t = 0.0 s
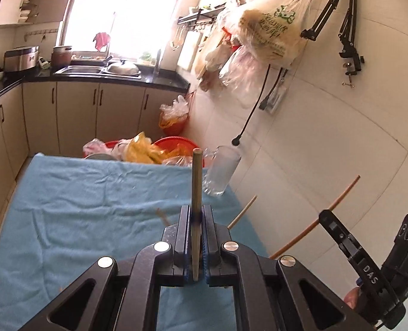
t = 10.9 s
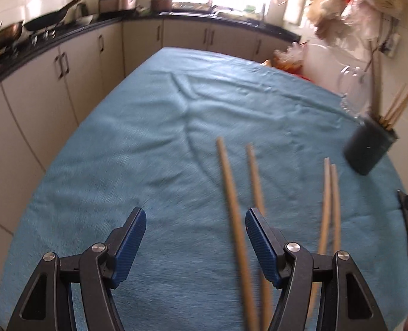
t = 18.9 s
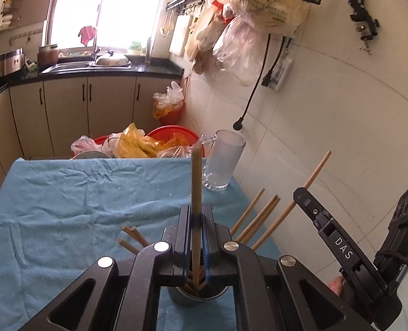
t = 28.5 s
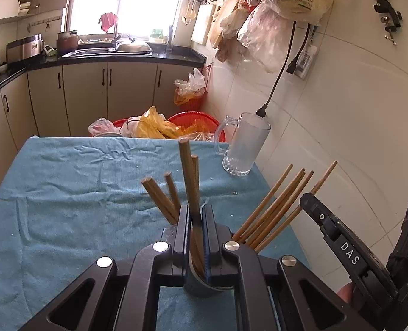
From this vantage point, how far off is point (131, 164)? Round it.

0.41m

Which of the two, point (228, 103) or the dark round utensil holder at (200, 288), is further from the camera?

point (228, 103)

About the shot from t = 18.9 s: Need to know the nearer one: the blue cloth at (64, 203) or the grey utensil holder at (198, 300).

the grey utensil holder

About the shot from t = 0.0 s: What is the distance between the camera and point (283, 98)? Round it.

0.58m

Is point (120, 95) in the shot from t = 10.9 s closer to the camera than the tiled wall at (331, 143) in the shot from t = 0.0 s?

yes

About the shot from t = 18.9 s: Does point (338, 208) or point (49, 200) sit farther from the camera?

point (338, 208)

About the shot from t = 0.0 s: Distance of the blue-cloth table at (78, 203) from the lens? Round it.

0.38m

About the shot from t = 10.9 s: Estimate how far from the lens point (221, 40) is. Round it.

1.17m

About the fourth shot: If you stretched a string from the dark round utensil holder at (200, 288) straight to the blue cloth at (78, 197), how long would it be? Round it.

0.28m

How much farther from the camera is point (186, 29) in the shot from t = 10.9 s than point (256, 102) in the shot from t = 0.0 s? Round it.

0.44m

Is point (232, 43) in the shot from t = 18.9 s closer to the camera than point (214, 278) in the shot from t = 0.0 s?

no

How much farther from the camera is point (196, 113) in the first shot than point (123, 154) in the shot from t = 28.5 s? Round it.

0.80m

